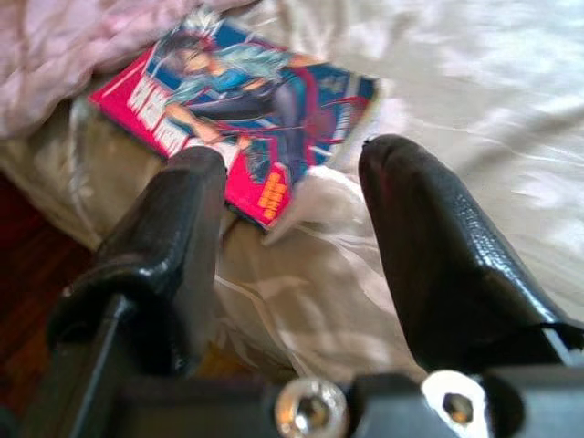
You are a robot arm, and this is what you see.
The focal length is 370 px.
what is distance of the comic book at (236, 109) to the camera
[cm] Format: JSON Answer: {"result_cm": 30.8}
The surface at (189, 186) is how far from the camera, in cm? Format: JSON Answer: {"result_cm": 7.2}
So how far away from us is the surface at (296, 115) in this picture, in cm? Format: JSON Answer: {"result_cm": 29.7}
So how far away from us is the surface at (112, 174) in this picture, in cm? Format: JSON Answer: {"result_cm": 31.3}
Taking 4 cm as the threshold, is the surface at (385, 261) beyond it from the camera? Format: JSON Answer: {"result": true}
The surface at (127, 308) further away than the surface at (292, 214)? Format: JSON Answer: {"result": false}
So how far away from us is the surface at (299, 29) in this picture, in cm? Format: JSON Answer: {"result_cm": 36.6}
